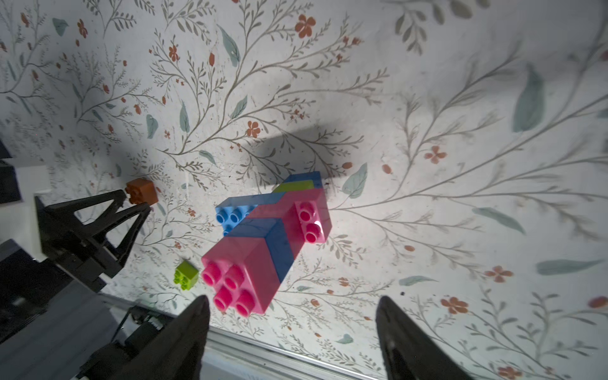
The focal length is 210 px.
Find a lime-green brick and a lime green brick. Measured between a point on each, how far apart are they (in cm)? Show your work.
Lime-green brick: at (186, 273), depth ≈ 34.2 cm
Lime green brick: at (302, 185), depth ≈ 17.5 cm
Gap in the image plane ≈ 22.3 cm
Depth gap = 34.2 - 17.5 = 16.7 cm
Straight-line distance = √(gap in the image plane² + depth gap²) = √(22.3² + 16.7²) = 27.9 cm
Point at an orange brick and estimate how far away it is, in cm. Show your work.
Position in the image: (140, 189)
Edges: (136, 178), (143, 202)
Size in the image = √((143 - 136)² + (202 - 178)²) = 25 px
True size ≈ 3.5 cm
Distance from the camera = focal length · true size / size in the image = 210 · 3.5 / 25 = 29.4 cm
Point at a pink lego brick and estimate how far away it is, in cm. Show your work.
Position in the image: (239, 272)
Edges: (212, 286), (273, 265)
Size in the image = √((273 - 212)² + (286 - 265)²) = 65 px
True size ≈ 3.3 cm
Distance from the camera = focal length · true size / size in the image = 210 · 3.3 / 65 = 10.7 cm
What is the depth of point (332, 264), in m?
0.23
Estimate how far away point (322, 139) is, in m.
0.18
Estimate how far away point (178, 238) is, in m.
0.34
